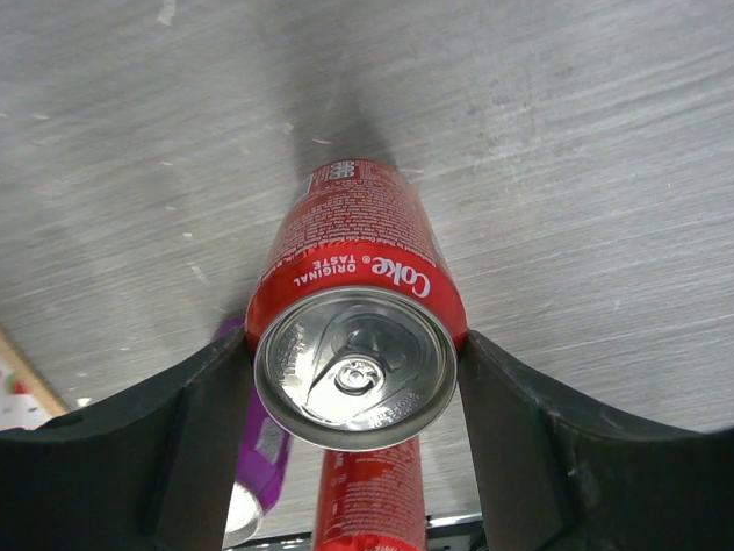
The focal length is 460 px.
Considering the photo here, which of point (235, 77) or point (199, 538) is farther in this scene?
point (235, 77)

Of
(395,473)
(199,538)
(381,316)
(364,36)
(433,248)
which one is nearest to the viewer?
(199,538)

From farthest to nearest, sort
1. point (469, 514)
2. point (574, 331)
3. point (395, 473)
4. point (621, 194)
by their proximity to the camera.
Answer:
1. point (469, 514)
2. point (574, 331)
3. point (395, 473)
4. point (621, 194)

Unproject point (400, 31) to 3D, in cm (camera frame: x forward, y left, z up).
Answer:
(20.5, -1.5, 10.9)

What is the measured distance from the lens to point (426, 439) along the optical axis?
336 millimetres

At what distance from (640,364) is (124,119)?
0.337 m

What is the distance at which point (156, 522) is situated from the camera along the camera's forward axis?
0.075 m

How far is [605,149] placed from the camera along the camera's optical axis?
8.99 inches

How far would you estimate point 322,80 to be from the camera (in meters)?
0.216

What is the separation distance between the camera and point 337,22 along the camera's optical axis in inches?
8.03

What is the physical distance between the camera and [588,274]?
10.40 inches

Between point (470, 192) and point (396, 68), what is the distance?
0.239ft

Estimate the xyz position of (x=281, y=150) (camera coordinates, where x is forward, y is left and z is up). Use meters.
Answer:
(0.233, 0.044, 0.064)

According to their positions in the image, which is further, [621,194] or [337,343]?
[621,194]

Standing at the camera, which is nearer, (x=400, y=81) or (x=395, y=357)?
(x=395, y=357)

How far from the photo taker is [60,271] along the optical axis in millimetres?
273

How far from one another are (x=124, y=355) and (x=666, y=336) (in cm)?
35.2

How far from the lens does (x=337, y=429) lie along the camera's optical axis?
130 millimetres

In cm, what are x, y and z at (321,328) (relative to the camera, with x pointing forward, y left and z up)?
(12.0, 1.2, -1.4)

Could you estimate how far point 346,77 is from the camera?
21.5 cm

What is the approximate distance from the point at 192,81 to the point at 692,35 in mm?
229

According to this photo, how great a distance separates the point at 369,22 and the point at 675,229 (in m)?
0.194

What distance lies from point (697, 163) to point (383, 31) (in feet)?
0.558
